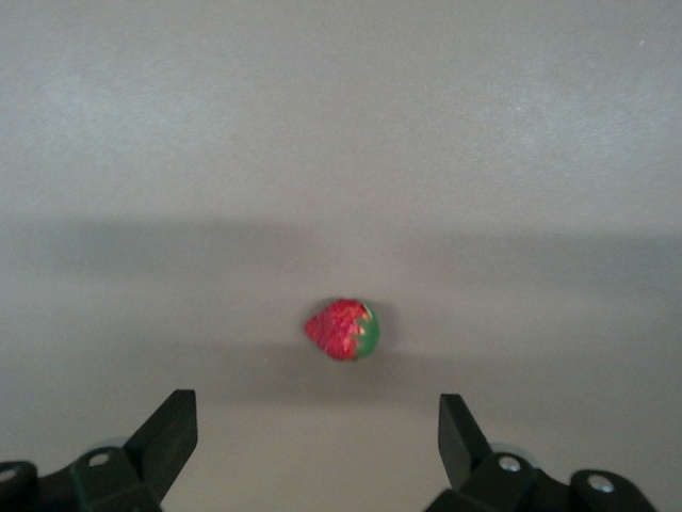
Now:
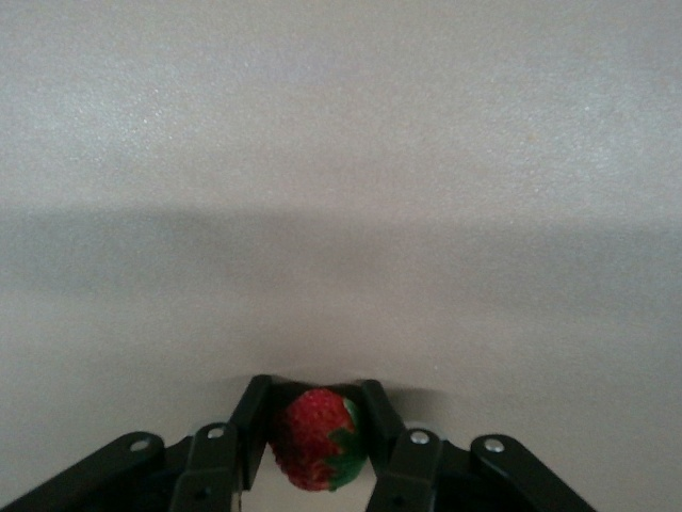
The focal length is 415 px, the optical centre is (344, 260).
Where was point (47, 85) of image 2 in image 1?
[155, 94]
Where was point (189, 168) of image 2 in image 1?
[252, 149]
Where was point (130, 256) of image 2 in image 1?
[210, 211]
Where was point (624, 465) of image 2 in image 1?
[549, 352]
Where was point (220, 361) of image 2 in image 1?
[271, 284]
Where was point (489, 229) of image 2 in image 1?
[455, 190]
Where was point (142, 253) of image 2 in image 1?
[218, 209]
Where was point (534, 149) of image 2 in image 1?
[484, 136]
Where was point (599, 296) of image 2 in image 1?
[529, 234]
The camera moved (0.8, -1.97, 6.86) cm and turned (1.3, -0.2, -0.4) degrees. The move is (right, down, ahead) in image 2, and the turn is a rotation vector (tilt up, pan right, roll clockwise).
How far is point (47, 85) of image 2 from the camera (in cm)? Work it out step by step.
In image 1: (155, 94)
Lens distortion: small
Corrected for the turn = (155, 94) rotated by (-1.3, 0.2, 0.4) degrees = (160, 104)
Parallax in x = 160 - 47 = 113 px
Pixels from centre = 160 - 344 = -184 px
Depth = (focal length · move right - pixels from centre · move ahead) / parallax = (415 · 0.8 - (-184) · 6.86) / 113 = (332 - (-1262.24)) / 113 = 1594.24 / 113 = 14.1 cm
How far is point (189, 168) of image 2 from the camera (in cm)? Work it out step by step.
In image 1: (252, 149)
Lens distortion: small
Corrected for the turn = (252, 149) rotated by (-1.3, 0.2, 0.4) degrees = (255, 158)
Parallax in x = 255 - 189 = 66 px
Pixels from centre = 255 - 344 = -89 px
Depth = (focal length · move right - pixels from centre · move ahead) / parallax = (415 · 0.8 - (-89) · 6.86) / 66 = (332 - (-610.54)) / 66 = 942.54 / 66 = 14.3 cm
